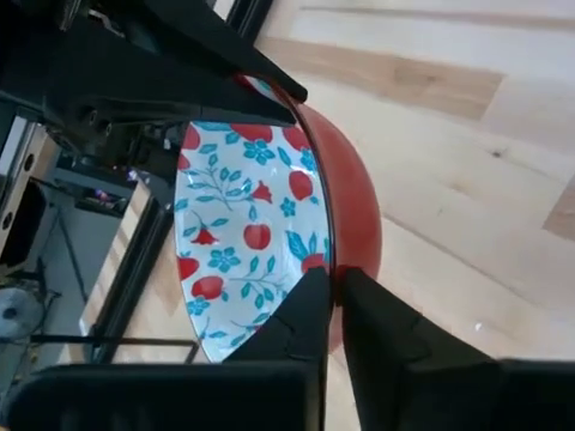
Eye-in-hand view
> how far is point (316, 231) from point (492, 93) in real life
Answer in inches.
7.7 in
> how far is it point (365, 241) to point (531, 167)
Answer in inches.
7.6 in
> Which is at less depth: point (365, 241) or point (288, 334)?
point (288, 334)
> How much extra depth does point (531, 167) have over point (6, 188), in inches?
4.6 in
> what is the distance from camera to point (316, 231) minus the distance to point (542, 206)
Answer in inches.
-2.4 in
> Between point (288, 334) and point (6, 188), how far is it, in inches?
4.6 in
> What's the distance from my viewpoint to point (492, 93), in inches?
10.9 in
